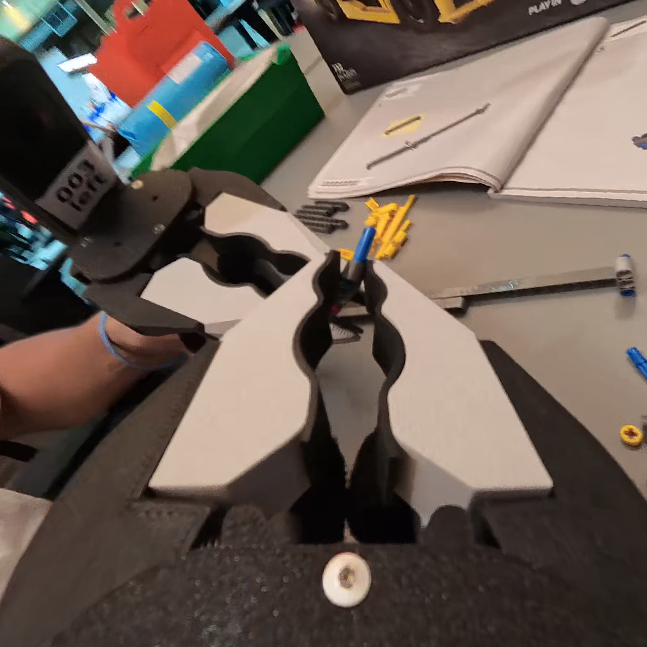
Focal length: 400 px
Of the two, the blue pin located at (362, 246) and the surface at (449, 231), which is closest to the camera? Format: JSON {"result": "blue pin located at (362, 246)"}
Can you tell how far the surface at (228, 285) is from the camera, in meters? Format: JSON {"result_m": 0.175}
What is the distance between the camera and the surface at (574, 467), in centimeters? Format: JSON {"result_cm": 6.5}
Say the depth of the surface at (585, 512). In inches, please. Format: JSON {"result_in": 2.3}
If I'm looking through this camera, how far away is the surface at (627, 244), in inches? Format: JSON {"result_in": 8.0}
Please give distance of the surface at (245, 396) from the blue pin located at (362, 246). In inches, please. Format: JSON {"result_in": 3.1}
